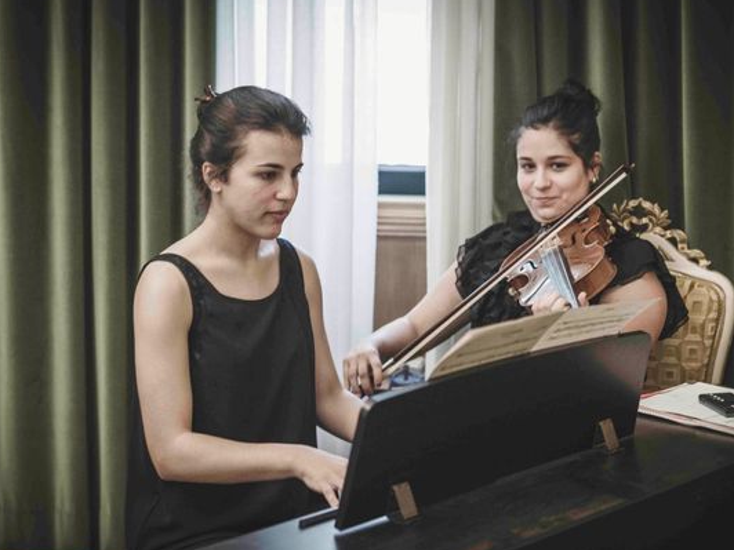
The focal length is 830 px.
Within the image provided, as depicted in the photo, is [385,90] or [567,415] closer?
[567,415]

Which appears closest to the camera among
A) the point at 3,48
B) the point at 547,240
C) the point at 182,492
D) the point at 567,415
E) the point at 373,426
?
the point at 373,426

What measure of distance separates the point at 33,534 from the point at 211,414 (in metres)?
1.28

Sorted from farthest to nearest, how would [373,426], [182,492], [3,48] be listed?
[3,48] > [182,492] > [373,426]

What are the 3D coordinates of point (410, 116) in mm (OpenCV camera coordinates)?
(138, -504, 2654)

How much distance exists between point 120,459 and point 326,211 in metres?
0.94

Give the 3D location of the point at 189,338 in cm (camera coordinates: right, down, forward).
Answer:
(-32, 11, 149)

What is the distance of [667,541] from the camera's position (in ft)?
3.53

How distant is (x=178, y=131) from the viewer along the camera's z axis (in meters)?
2.36

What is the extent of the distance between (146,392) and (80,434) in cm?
114

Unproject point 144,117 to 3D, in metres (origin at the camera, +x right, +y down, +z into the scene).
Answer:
(-0.62, -0.43, 2.30)

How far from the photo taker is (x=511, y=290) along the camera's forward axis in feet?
6.25

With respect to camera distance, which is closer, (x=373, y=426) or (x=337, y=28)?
(x=373, y=426)

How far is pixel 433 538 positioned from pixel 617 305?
37 cm

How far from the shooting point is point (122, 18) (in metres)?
2.30

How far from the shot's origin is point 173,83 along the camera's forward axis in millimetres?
2352

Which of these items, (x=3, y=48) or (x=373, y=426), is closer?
(x=373, y=426)

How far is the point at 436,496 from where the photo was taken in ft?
3.28

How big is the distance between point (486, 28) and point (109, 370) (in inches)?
56.8

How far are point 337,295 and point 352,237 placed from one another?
17 centimetres

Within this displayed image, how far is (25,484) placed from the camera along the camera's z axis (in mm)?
2430

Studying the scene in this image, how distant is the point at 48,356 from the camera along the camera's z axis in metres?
2.41

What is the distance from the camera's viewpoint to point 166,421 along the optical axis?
138cm
